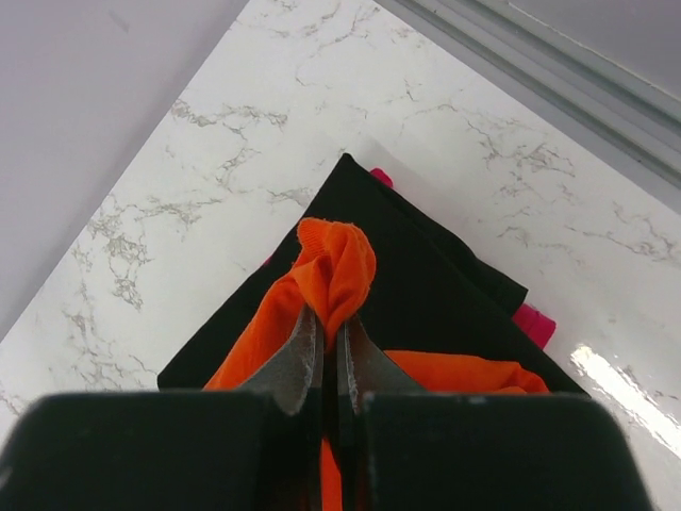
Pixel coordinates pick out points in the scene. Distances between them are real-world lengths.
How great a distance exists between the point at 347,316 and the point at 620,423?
223 mm

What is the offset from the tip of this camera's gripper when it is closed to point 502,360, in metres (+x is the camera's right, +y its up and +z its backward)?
(0.095, -0.038, -0.087)

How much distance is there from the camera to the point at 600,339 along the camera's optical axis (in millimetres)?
256

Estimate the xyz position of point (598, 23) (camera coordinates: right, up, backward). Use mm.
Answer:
(166, 149, -263)

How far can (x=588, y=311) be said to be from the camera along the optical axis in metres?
0.26

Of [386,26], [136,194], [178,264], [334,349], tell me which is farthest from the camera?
[136,194]

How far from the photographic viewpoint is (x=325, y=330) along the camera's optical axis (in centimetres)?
11.7

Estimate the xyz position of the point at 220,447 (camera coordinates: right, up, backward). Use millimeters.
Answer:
(-9, -15, -31)

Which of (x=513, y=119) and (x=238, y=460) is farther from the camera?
(x=513, y=119)

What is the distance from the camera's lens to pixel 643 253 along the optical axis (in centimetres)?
25.2

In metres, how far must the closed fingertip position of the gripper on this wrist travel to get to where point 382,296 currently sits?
0.12

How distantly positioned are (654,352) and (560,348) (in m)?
0.05

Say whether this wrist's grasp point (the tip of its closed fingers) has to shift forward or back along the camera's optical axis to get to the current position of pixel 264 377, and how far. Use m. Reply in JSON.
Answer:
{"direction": "back", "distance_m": 0.064}

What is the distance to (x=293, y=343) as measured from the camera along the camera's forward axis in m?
0.10

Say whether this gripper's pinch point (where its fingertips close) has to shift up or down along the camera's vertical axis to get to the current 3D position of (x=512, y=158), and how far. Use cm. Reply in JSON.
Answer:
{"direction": "up", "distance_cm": 9.0}

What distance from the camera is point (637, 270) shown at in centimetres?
25.2

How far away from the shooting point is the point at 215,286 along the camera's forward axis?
387 millimetres

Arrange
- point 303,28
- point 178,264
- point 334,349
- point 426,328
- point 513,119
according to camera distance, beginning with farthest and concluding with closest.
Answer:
point 178,264
point 303,28
point 513,119
point 426,328
point 334,349

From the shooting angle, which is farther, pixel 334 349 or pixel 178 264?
pixel 178 264

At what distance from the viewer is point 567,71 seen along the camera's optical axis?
0.947ft

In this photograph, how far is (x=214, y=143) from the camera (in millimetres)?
410

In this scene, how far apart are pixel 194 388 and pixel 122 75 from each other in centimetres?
30.2

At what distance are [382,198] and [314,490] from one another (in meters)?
0.22

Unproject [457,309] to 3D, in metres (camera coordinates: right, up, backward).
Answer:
(0.069, -0.031, -0.243)

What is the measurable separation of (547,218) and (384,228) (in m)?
0.11

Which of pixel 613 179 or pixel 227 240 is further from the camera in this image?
pixel 227 240

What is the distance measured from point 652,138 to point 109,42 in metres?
0.43
